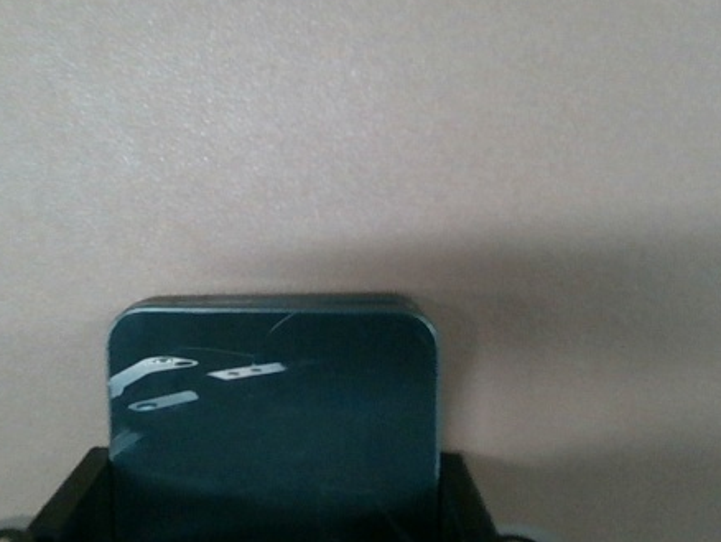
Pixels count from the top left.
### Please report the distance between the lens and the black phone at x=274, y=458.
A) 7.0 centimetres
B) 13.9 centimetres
B

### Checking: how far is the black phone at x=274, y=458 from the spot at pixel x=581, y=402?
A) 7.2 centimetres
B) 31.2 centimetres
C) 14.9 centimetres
A

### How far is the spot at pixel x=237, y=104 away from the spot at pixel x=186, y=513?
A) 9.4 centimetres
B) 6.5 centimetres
A

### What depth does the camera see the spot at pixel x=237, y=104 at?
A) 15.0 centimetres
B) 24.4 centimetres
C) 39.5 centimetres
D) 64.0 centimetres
A

